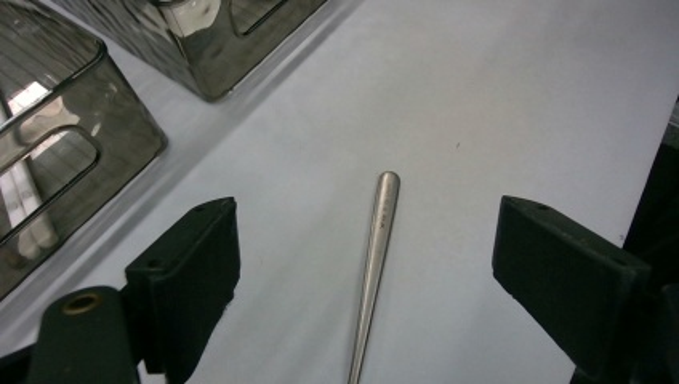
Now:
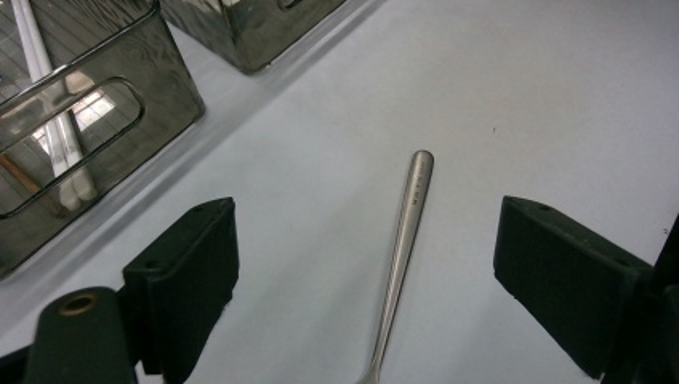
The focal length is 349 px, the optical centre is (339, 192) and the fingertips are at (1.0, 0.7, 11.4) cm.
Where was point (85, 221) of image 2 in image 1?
[48, 267]
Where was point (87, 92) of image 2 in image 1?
[38, 141]
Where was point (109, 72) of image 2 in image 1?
[60, 119]
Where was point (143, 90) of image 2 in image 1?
[99, 130]
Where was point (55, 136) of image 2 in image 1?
[9, 182]
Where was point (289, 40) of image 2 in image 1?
[250, 64]
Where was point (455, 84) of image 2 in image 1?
[418, 100]
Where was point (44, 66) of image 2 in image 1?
out of view
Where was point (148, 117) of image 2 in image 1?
[108, 155]
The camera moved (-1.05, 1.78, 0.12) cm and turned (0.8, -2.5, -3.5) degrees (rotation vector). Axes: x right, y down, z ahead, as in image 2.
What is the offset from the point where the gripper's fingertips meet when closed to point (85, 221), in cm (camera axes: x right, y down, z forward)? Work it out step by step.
In image 1: (48, 267)
Lens distortion: small
With the camera's turn undone = (48, 267) rotated by (-0.8, 2.5, 3.5) degrees = (68, 253)
Shift in y = 253 − 221 = 32 px
Pixels from centre = 253 − 192 = 61 px
Depth = (focal length × move down − pixels from centre × move ahead) / shift = (349 × 1.78 − 61 × 0.12) / 32 = (621.22 − 7.32) / 32 = 613.9 / 32 = 19.2 cm
Right of the camera = (x − centre x) × depth / focal length = (85 − 339) × 19.2 / 349 = -14.0 cm
Down from the camera = (y − centre y) × depth / focal length = (221 − 192) × 19.2 / 349 = 1.6 cm
From the fingertips = (right, down, depth) − fingertips = (-14.0, 1.6, 19.2) − (1.0, 0.7, 11.4) = (-15.0, 0.9, 7.8) cm
Between the fingers? no
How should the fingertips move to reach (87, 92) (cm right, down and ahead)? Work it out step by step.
In image 1: (38, 141)
Lens distortion: small
With the camera's turn undone = (38, 141) rotated by (-0.8, 2.5, 3.5) degrees = (68, 131)
Shift in y = 131 − 92 = 39 px
Pixels from centre = 131 − 192 = -61 px
Depth = (focal length × move down − pixels from centre × move ahead) / shift = (349 × 1.78 − (-61) × 0.12) / 39 = (621.22 − (-7.32)) / 39 = 628.54 / 39 = 16.1 cm
Right of the camera ≈ -11.8 cm
Down from the camera ≈ -4.7 cm
From the fingertips = (right, down, depth) − fingertips = (-11.8, -4.7, 16.1) − (1.0, 0.7, 11.4) = (-12.8, -5.4, 4.7) cm
Between the fingers? no
